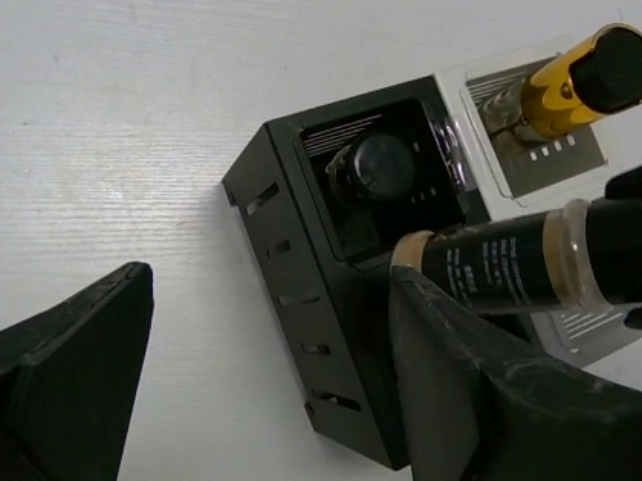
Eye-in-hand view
what is distance between pixel (543, 277) and pixel (118, 95)
(Unit: millimeters)
roughly 318mm
Would you say pixel (424, 197) sits under 600mm away from the camera? (Y/N)
Y
What is the Euclidean distance between pixel (424, 197) and pixel (451, 452)? (Unit: millimeters)
roughly 280mm
What's the front-to-back distance from pixel (465, 463) to pixel (309, 12), relative to the camera? (Unit: millimeters)
roughly 384mm
pixel (118, 95) further from lens than pixel (543, 277)
(Y/N)
Y
distance camera pixel (269, 477)
(Unit: millimeters)
roughly 411mm
Are the camera and pixel (451, 452) separated by more than 50mm? (Y/N)
Y
